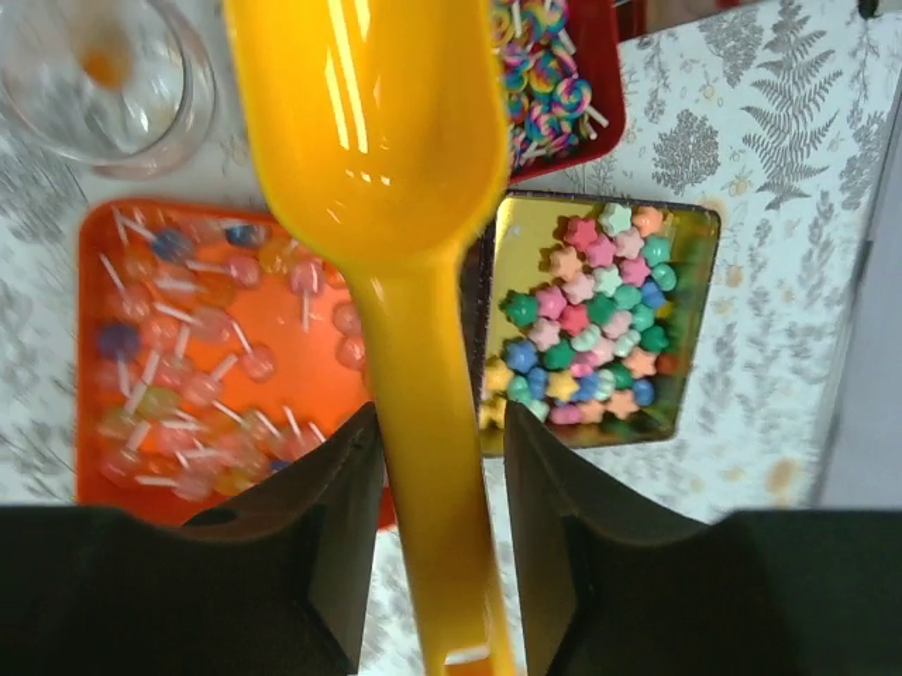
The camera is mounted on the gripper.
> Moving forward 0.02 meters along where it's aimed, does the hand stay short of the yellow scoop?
yes
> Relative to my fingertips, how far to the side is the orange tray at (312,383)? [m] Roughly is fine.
left: 0.09 meters
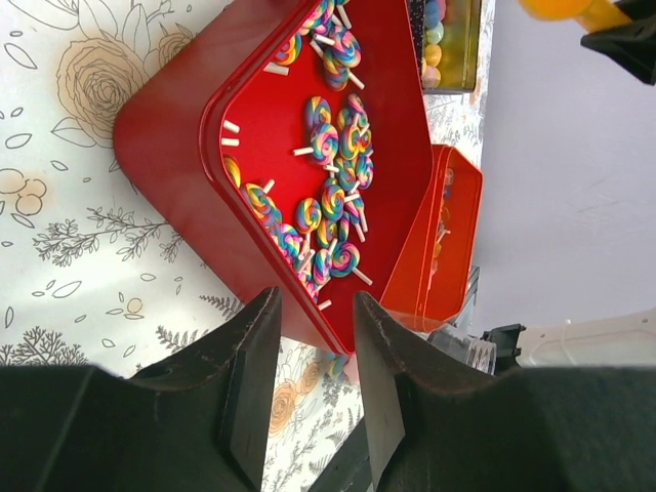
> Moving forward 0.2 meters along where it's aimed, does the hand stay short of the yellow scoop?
yes
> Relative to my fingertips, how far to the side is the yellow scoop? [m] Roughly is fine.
right: 0.25 meters
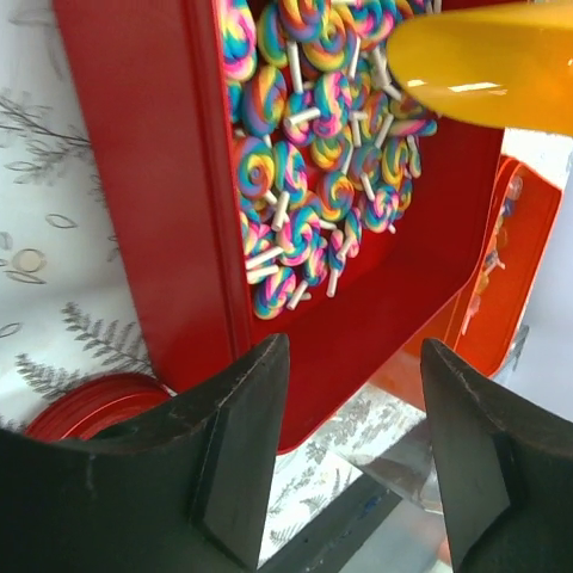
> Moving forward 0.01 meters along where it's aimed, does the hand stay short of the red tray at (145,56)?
yes
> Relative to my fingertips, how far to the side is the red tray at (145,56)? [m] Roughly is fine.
left: 0.05 meters
